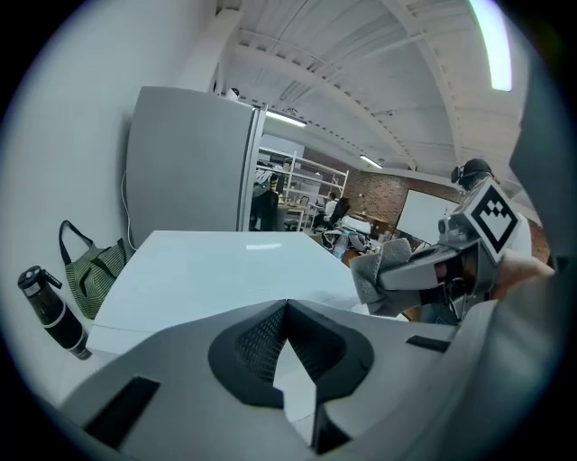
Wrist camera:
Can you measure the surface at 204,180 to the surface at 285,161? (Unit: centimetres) That's roughly 343.7 centimetres.
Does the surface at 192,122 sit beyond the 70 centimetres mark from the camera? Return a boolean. false
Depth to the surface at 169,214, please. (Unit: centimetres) It's about 46.1 centimetres away.
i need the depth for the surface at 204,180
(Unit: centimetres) It's 50.5 centimetres away.
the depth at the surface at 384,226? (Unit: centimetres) It's roughly 382.2 centimetres from the lens.
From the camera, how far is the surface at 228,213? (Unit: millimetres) It's roughly 609 millimetres from the lens.
